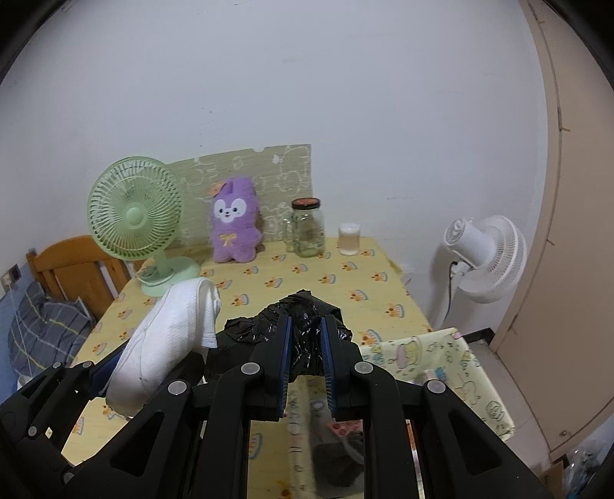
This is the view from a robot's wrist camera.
The surface at [421, 299] is at a depth of 87.1 cm.
The glossy black bag at [303, 326] is at a depth of 13.4 cm.
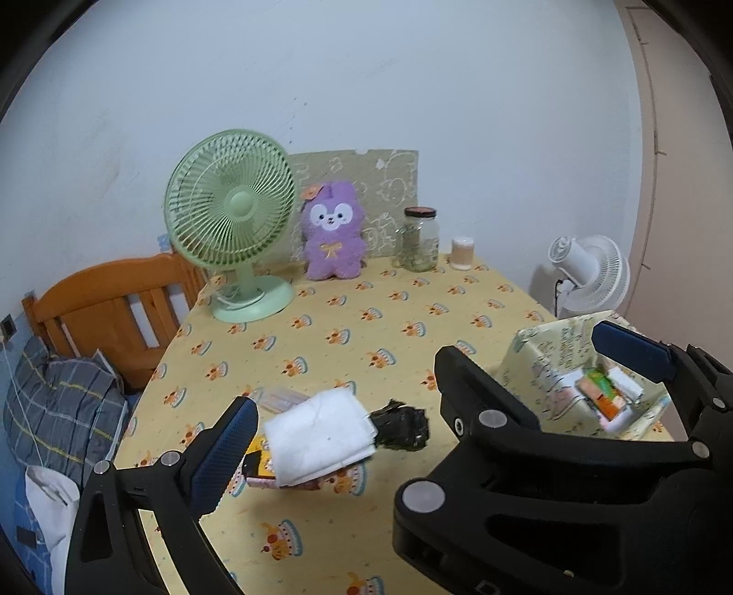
The green fan at [231, 219] is at a depth of 34.4 cm.
The fabric storage box at [545, 362] is at a depth of 21.1 cm.
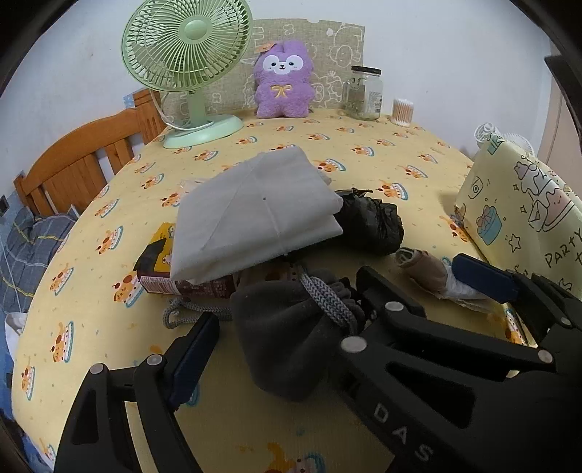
The surface at [219, 433] is at a depth of 7.8 cm.
The dark grey drawstring pouch at [287, 346] is at a depth of 8.6 cm.
